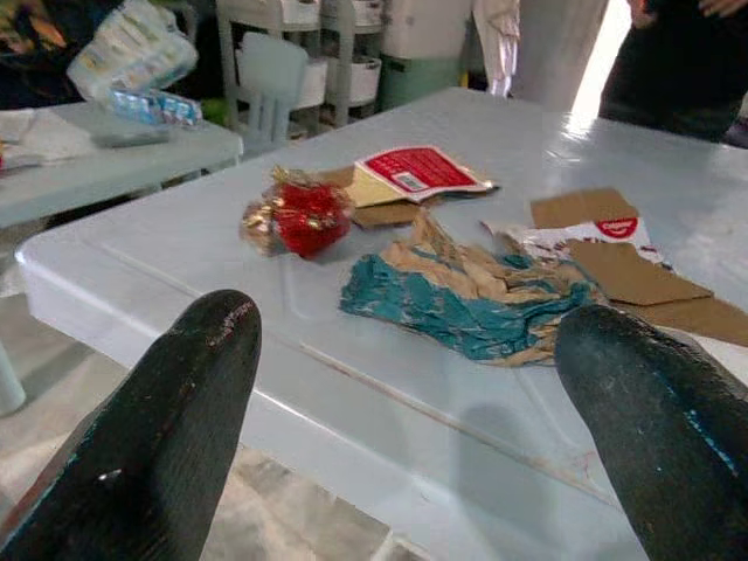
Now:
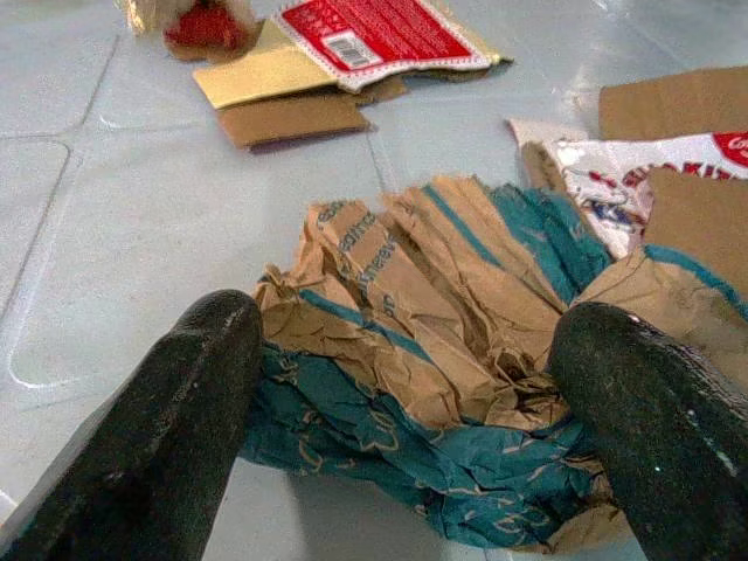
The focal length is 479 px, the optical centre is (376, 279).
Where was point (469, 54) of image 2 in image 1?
[474, 183]
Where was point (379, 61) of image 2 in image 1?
[427, 187]
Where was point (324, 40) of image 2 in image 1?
[393, 176]
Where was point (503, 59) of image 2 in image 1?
[494, 186]
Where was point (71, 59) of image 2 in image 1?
[260, 184]
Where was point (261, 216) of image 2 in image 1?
hidden
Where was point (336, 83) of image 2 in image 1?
[406, 198]
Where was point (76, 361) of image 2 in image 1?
[325, 304]
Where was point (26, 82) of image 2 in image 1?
[244, 196]
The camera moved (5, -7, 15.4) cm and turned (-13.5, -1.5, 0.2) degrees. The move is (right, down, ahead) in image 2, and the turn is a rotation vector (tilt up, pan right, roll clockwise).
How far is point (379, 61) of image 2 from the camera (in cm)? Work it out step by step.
Match in image 1: (427, 187)
Lens distortion: small
Without the rotation = (427, 187) rotated by (13.5, 1.5, -0.2) degrees = (444, 61)
Disparity in x = 444 - 379 = 65 px
Pixels from centre = 444 - 376 = 68 px
Depth = (focal length * move right - pixels from centre * move ahead) / disparity = (479 * 5 - 68 * 15.4) / 65 = (2395 - 1047.2) / 65 = 1347.8 / 65 = 20.7 cm
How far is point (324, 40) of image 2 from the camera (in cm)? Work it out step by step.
Match in image 1: (393, 176)
Lens distortion: small
Without the rotation = (393, 176) rotated by (13.5, 1.5, -0.2) degrees = (407, 49)
Disparity in x = 407 - 324 = 83 px
Pixels from centre = 407 - 376 = 31 px
Depth = (focal length * move right - pixels from centre * move ahead) / disparity = (479 * 5 - 31 * 15.4) / 83 = (2395 - 477.4) / 83 = 1917.6 / 83 = 23.1 cm
